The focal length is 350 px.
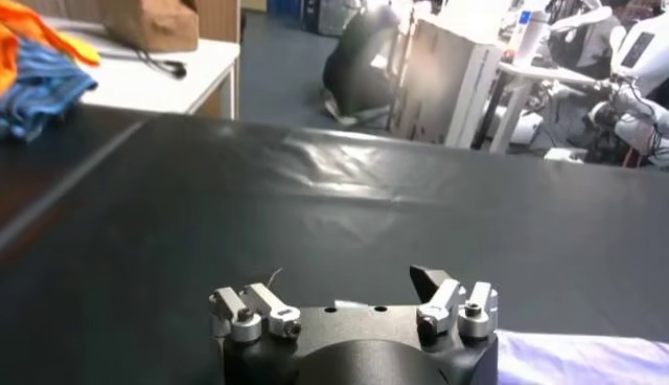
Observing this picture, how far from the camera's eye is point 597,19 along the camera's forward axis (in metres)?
2.29

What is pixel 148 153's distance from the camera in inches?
17.42

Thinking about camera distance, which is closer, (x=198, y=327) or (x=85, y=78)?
(x=198, y=327)

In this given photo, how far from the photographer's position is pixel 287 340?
147mm

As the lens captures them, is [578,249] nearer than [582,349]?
No

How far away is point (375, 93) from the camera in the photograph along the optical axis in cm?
262.6

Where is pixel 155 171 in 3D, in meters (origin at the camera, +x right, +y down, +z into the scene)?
(-0.216, -0.027, 0.411)

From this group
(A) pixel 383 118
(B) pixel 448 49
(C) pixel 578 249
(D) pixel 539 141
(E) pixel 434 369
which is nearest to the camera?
(E) pixel 434 369

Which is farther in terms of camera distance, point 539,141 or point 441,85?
point 539,141

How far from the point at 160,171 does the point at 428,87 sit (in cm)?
139.1

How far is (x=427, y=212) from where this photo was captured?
0.42 meters

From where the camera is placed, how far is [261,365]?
0.14m

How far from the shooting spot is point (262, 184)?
0.42m

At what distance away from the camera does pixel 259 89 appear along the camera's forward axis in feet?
10.55

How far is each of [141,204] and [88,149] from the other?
148mm

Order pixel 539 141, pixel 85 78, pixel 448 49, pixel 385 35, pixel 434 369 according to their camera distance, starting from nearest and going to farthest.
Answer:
pixel 434 369, pixel 85 78, pixel 448 49, pixel 385 35, pixel 539 141

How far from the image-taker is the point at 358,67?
2.54 m

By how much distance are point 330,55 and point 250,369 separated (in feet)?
9.08

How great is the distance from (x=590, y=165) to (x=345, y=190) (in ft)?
1.56

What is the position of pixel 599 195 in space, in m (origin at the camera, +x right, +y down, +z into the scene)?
(0.401, 0.002, 0.516)

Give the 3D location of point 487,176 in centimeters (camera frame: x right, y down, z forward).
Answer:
(23.0, -2.6, 51.7)

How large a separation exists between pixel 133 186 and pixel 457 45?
1270 mm

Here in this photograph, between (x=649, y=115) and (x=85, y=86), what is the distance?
205.0cm
